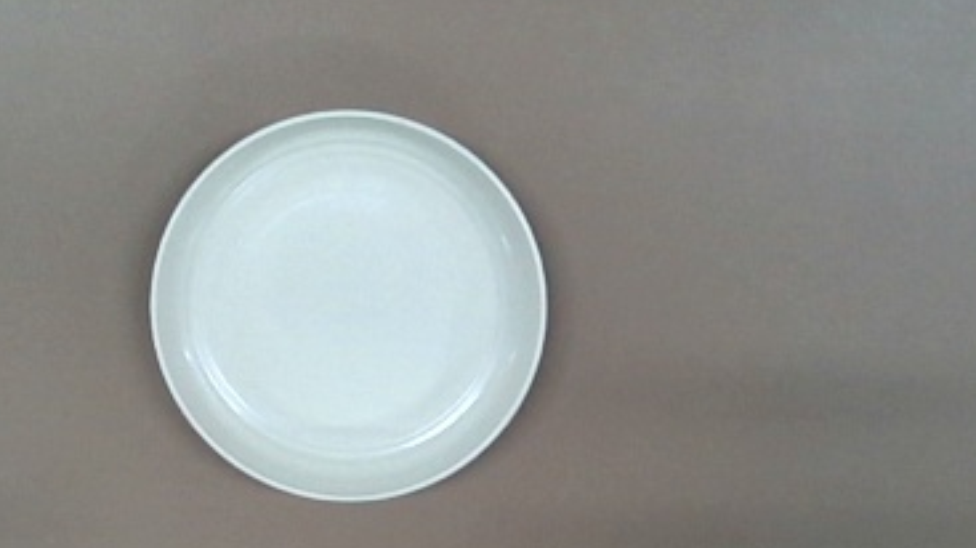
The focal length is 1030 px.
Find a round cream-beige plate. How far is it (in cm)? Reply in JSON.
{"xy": [347, 304], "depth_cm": 53.4}
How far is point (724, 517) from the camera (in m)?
0.567
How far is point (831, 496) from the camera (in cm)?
56.3
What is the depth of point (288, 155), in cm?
51.0
